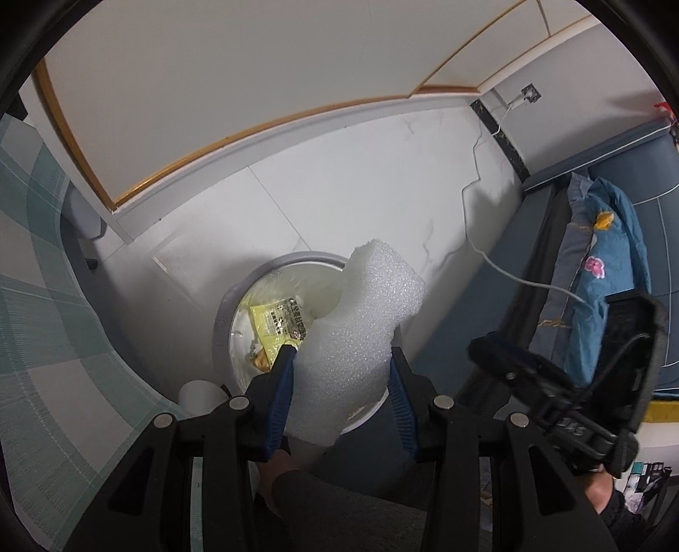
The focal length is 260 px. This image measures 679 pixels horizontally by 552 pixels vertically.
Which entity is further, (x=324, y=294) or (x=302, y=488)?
(x=324, y=294)

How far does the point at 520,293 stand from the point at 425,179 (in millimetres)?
447

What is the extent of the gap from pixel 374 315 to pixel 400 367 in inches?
0.90

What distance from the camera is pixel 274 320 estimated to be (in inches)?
16.77

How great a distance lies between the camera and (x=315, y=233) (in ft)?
1.762

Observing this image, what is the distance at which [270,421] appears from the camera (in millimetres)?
71

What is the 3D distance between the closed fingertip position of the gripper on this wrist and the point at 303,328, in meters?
0.314

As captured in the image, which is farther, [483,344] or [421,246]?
[421,246]

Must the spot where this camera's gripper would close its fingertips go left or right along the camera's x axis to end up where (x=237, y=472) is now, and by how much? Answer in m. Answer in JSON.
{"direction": "left", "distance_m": 0.024}

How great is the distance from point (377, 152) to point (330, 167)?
0.563 ft

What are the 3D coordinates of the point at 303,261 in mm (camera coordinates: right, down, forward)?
(-37, -30, 278)

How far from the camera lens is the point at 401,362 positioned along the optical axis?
99mm

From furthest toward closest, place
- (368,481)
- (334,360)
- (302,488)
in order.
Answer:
(368,481) → (302,488) → (334,360)

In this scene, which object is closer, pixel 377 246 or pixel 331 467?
pixel 377 246

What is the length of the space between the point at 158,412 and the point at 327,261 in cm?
24.3

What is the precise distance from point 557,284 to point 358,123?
0.644 meters

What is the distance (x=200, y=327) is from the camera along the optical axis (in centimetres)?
42.1

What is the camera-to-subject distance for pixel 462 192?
78.7 cm

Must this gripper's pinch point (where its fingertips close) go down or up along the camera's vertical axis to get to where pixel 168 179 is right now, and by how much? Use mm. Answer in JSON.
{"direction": "up", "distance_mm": 206}

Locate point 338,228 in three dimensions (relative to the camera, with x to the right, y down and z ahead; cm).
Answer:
(-0.1, -13.4, 56.0)

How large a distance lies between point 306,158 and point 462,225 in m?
0.521

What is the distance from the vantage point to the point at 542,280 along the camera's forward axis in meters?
0.425

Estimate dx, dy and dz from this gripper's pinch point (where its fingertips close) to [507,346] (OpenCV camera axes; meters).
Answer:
(0.157, 0.018, 0.071)

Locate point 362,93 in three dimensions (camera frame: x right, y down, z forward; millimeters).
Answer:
(54, -437, 462)

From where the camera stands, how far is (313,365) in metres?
0.098

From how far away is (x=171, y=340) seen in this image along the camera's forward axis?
0.393 metres

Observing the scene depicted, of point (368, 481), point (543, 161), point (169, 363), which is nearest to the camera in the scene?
point (368, 481)
